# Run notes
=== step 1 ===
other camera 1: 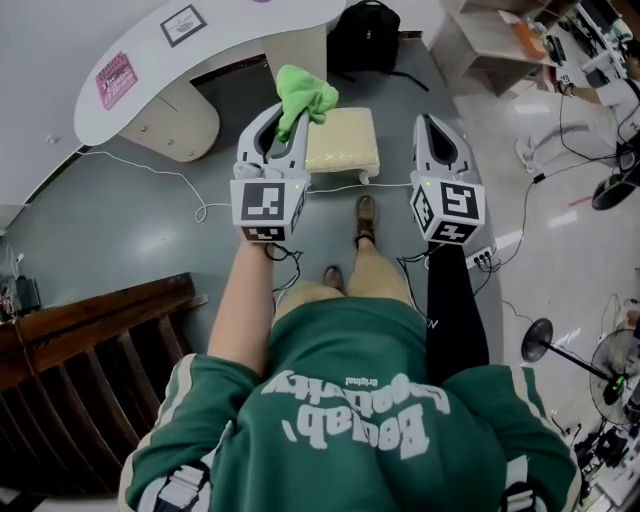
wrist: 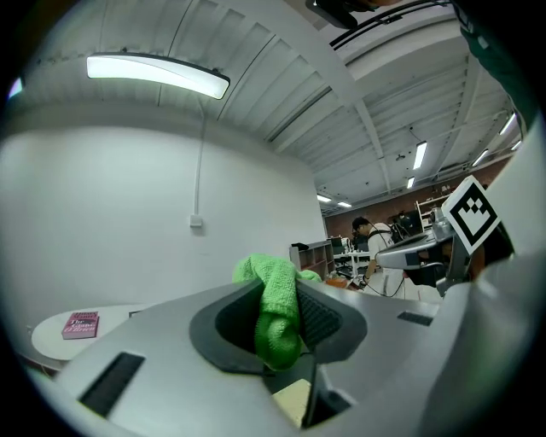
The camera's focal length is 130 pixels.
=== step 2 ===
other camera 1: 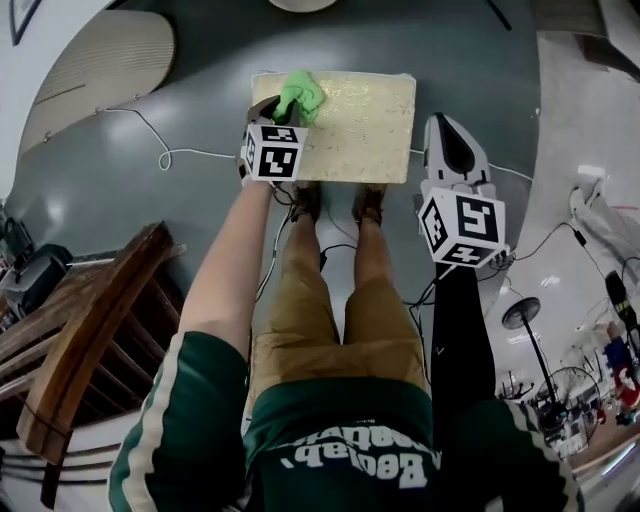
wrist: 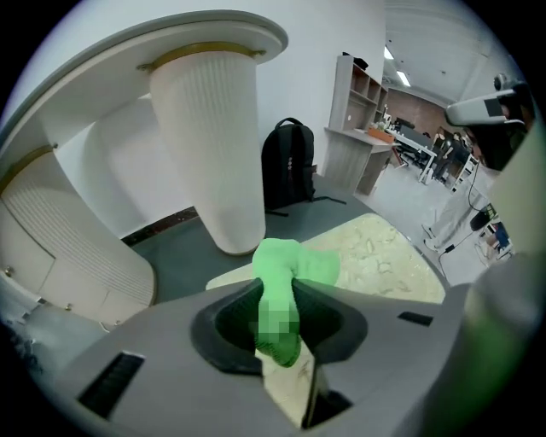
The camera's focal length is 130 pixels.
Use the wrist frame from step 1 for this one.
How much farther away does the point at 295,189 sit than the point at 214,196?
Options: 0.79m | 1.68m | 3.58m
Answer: 0.79m
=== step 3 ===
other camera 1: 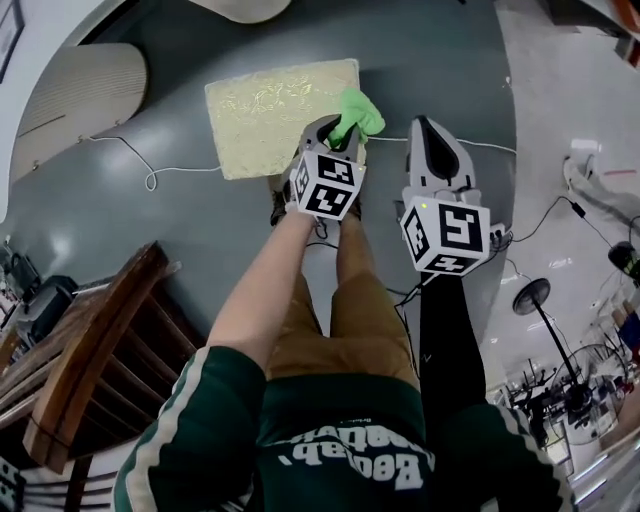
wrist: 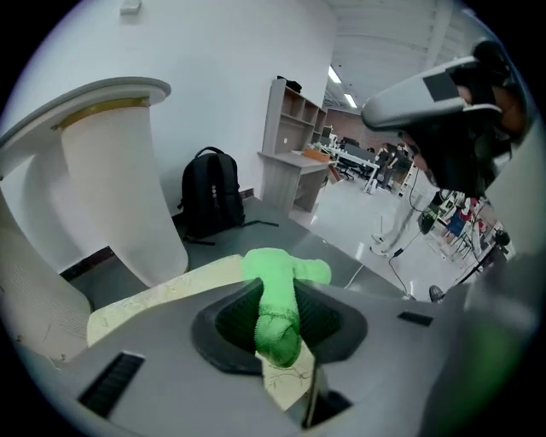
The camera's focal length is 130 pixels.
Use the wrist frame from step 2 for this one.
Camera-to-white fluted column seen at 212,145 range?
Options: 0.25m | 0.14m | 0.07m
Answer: 0.25m
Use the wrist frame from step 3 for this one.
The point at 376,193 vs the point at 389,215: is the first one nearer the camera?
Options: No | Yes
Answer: No
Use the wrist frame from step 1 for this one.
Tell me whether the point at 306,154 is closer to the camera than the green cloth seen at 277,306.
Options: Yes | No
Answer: No
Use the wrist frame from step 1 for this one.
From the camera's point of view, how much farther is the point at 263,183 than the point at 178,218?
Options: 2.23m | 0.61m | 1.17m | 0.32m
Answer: 0.61m
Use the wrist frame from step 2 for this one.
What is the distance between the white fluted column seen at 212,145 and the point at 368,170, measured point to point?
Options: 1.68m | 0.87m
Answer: 1.68m
